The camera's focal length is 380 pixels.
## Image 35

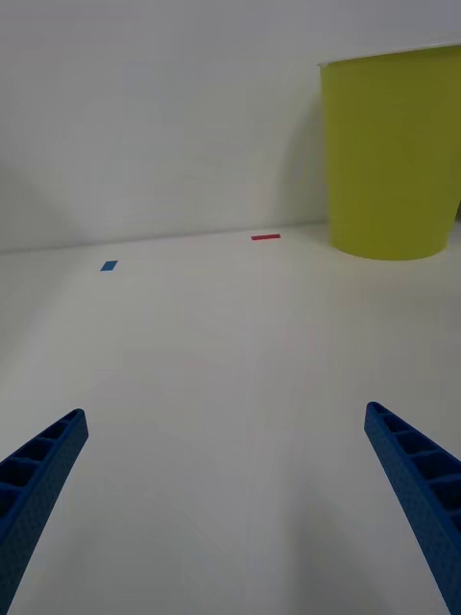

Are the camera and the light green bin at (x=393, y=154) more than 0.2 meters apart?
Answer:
yes
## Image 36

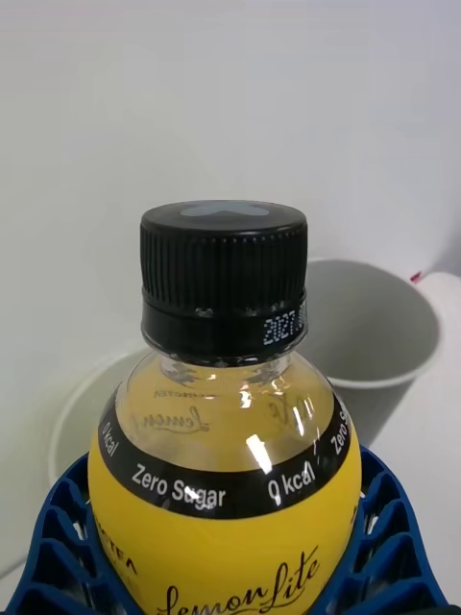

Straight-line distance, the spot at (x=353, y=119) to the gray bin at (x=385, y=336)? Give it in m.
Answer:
0.260 meters
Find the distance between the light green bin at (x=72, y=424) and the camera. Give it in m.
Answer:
0.339 meters
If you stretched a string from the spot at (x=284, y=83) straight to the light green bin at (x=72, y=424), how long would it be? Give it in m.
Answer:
0.365 meters
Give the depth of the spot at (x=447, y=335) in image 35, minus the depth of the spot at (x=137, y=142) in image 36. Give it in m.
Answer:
0.047 meters
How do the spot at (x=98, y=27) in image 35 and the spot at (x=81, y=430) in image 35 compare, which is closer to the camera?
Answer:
the spot at (x=81, y=430) in image 35
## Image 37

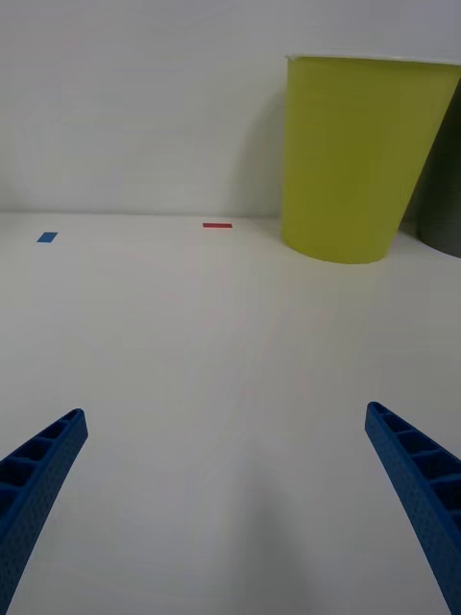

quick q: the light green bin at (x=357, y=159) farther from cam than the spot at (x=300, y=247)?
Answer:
no
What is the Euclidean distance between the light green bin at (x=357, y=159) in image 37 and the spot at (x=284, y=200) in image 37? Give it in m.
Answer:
0.127 meters
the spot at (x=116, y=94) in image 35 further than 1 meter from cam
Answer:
no
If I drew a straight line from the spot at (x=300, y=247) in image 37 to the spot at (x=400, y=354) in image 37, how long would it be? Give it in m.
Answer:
0.232 meters
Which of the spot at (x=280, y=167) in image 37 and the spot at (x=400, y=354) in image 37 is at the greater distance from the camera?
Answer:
the spot at (x=280, y=167) in image 37
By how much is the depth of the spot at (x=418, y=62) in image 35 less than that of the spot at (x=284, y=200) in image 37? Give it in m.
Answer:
0.171 meters
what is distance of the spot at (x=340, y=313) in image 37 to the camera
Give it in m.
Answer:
0.396 meters
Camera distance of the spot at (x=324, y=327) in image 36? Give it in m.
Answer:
0.535 meters
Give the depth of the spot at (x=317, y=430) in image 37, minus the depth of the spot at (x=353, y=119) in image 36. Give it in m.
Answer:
-0.151 meters
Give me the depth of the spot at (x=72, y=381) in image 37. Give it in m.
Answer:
0.286 meters
